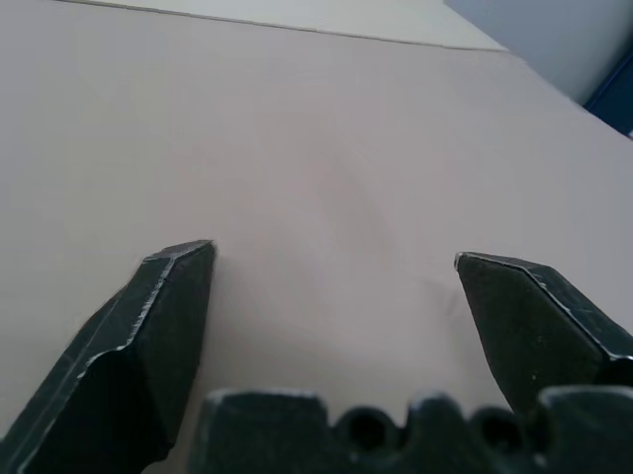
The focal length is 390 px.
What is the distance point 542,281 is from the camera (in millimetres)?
71

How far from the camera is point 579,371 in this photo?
0.202 ft

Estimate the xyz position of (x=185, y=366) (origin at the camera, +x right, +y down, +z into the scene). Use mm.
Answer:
(-24, 25, 74)

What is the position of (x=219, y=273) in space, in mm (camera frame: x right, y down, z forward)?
(-26, 11, 110)

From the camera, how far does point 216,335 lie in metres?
0.097

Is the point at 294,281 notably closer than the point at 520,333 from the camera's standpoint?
No

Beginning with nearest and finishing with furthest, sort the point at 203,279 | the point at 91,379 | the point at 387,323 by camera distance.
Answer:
the point at 91,379, the point at 203,279, the point at 387,323

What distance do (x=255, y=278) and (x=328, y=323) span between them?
0.080ft

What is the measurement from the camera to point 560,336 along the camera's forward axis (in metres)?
0.065

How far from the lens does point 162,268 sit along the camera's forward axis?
2.82 inches

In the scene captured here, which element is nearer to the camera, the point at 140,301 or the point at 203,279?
the point at 140,301

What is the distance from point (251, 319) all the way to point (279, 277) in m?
0.017

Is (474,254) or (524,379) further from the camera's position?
(474,254)

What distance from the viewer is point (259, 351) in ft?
0.318

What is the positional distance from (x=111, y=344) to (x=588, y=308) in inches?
3.04

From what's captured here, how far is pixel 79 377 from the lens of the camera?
0.054 m

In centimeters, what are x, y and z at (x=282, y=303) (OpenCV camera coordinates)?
(-0.8, 1.9, 10.9)

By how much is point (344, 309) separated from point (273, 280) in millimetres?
22

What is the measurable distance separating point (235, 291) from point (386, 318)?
4.4 cm

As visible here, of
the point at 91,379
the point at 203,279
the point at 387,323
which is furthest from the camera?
the point at 387,323

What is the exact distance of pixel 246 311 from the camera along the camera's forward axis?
0.104m

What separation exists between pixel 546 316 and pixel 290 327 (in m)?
0.060

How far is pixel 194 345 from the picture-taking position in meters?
0.079
